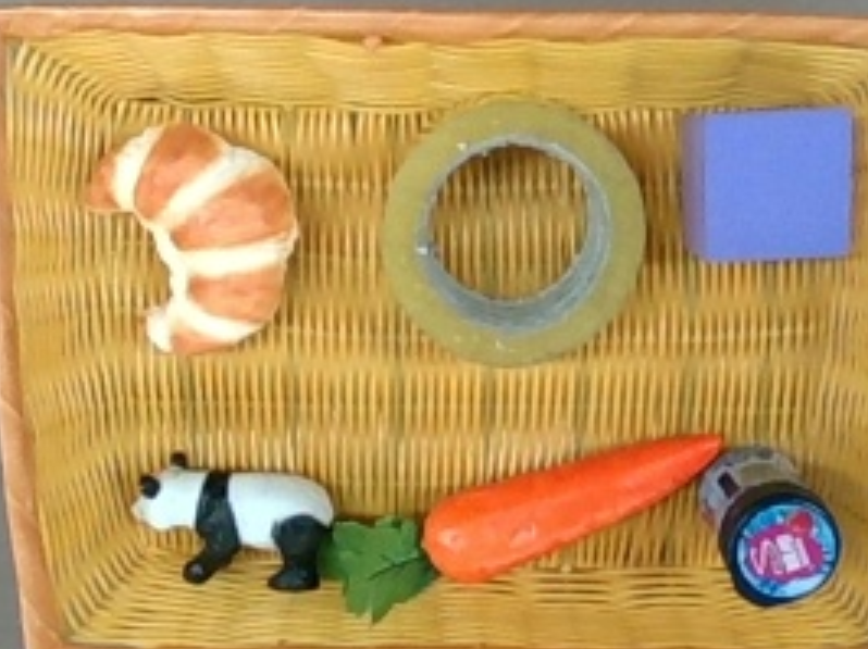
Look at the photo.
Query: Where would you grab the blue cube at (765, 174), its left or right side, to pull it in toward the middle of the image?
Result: Left.
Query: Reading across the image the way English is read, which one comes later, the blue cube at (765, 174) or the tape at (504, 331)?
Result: The blue cube.
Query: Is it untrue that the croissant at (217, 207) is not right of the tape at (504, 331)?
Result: No.
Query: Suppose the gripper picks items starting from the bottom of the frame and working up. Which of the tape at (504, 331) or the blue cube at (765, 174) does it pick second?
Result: The blue cube.
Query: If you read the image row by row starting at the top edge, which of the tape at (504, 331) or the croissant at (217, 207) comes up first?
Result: The croissant.
